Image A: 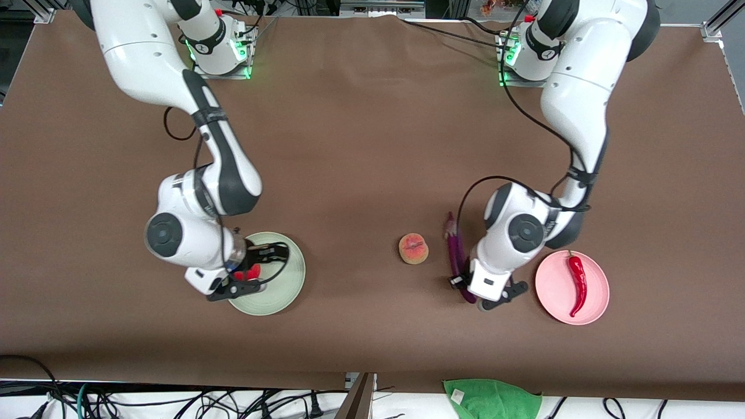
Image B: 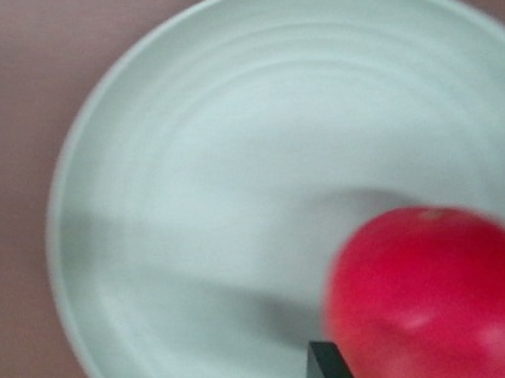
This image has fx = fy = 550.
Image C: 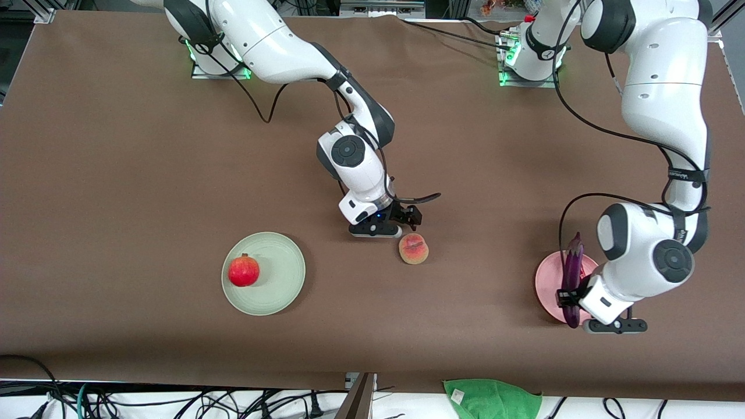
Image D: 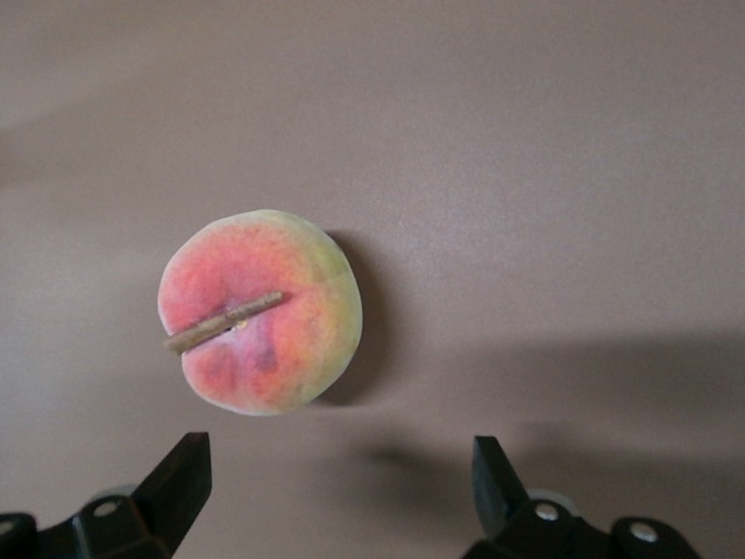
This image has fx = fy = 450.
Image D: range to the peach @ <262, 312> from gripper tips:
57 millimeters.
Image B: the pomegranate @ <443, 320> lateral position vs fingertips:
Right by 91 millimeters.
